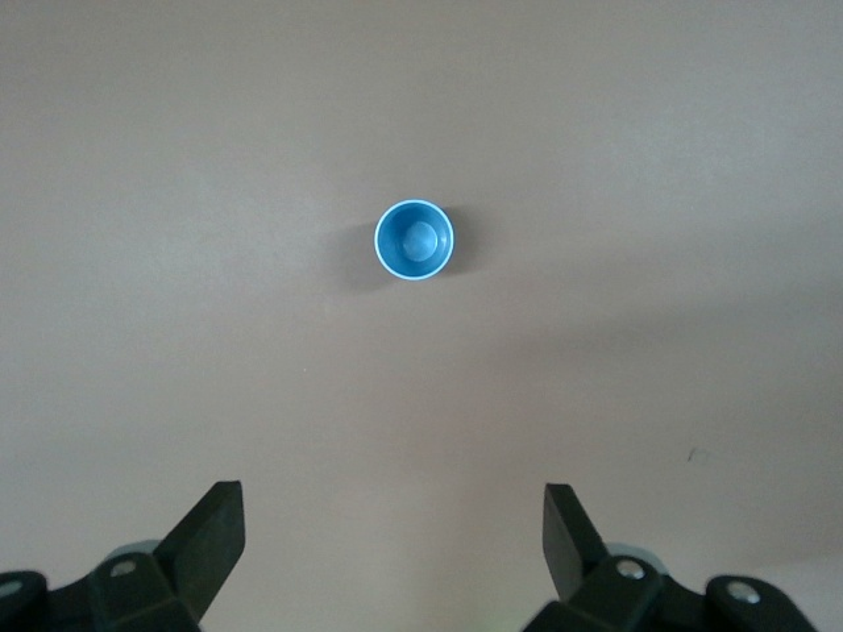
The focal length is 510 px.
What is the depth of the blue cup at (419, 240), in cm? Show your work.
Real size: about 8.4 cm
Edge pixels: (374, 240), (453, 240)
Size in pixels = 453 - 374 = 79 px
Depth = focal length * real size / size in pixels = 510 * 8.4 / 79 = 54.2 cm
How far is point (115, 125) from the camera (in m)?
0.592
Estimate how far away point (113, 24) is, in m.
0.581
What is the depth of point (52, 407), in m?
0.628
